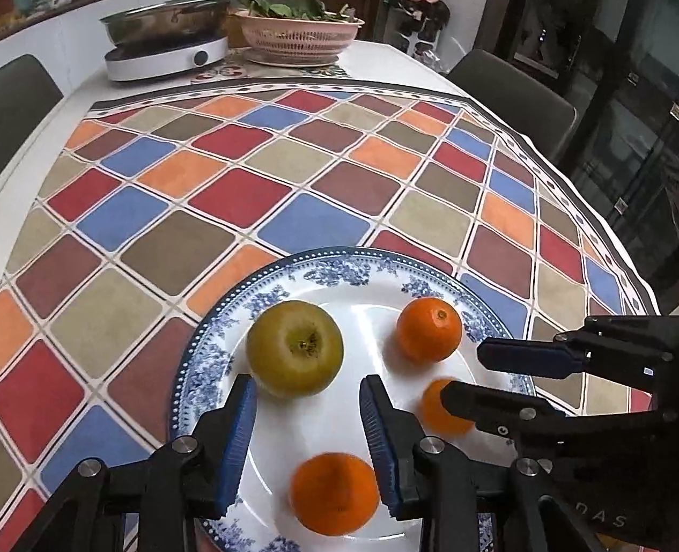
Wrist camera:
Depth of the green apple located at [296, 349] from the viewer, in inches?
Roughly 5.6 inches from the viewpoint.
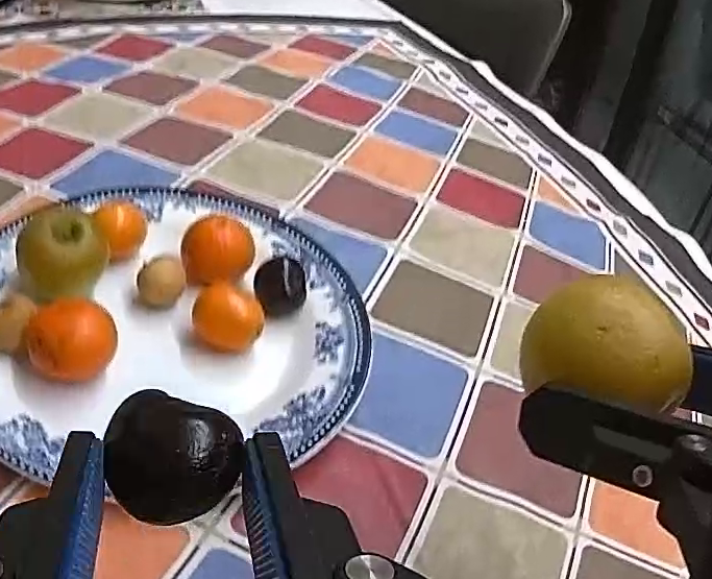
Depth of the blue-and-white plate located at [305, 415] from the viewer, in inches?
Roughly 10.9 inches from the viewpoint.
